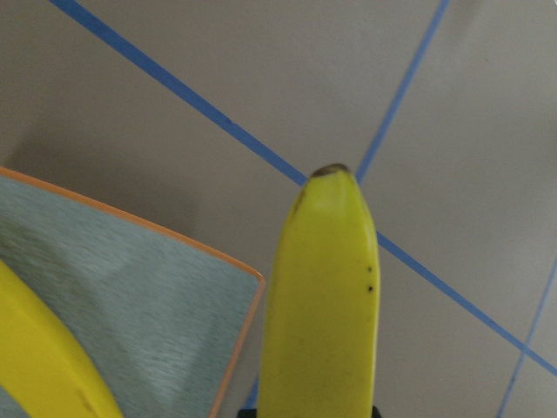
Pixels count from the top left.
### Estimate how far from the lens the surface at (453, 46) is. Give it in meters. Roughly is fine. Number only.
0.39

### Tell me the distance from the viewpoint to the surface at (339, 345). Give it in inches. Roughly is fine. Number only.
5

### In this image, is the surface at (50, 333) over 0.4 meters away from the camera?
no

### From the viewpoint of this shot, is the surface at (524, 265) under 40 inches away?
yes

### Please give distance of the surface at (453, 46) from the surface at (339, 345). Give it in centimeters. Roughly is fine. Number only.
37

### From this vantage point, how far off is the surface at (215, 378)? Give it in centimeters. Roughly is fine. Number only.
26

